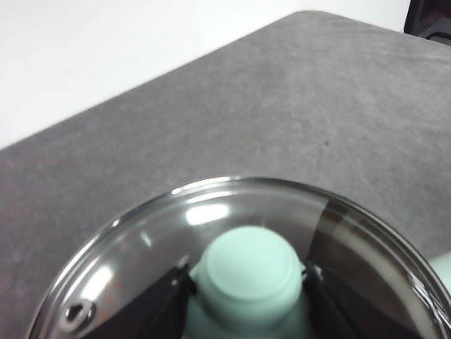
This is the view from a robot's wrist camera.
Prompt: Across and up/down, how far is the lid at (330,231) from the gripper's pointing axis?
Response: It's 1.7 in to the right and 0.8 in down in the gripper's frame.

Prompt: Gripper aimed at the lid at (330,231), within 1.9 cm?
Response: no

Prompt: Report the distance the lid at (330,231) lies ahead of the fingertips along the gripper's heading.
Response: 2.3 in more.

